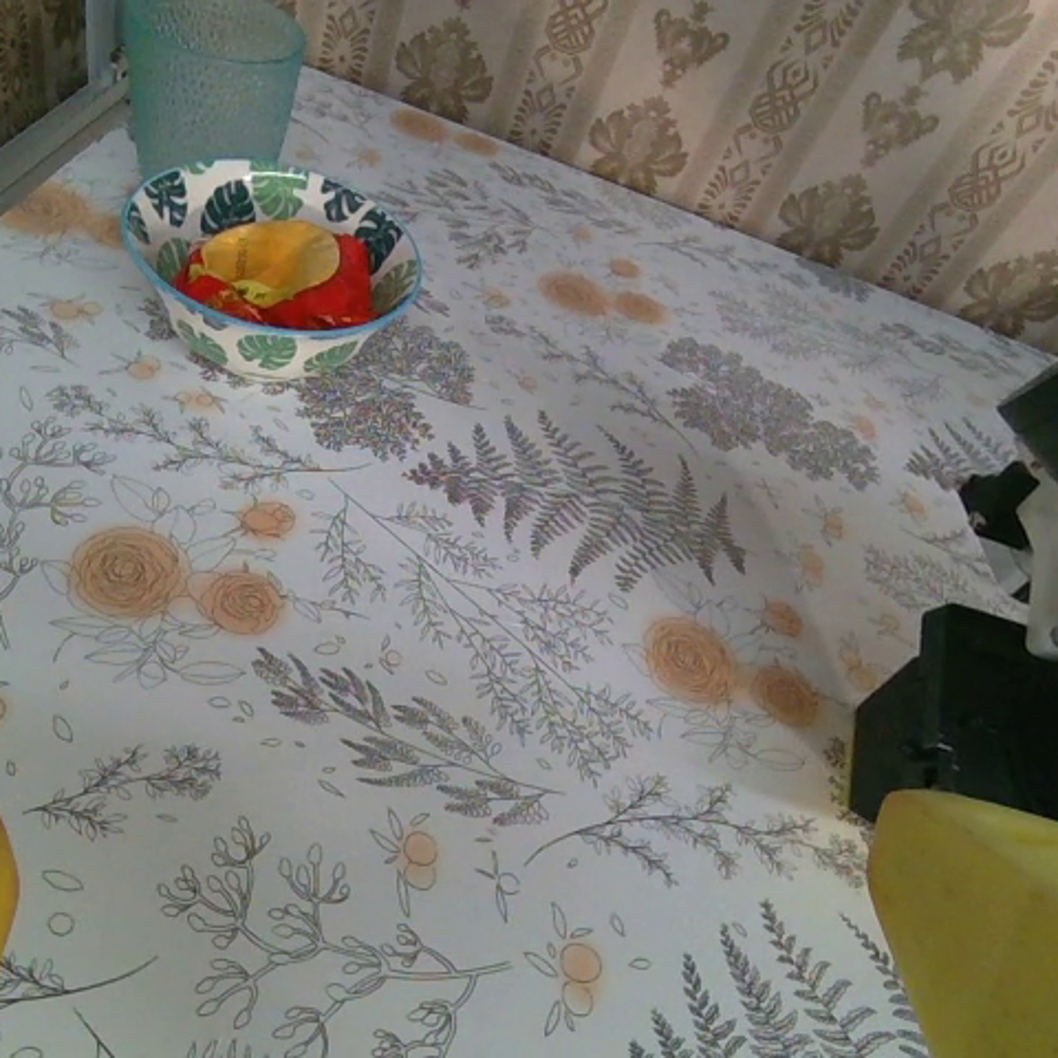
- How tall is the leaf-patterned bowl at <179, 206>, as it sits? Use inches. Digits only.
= 2.0
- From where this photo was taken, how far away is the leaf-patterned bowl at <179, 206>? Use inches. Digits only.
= 14.6
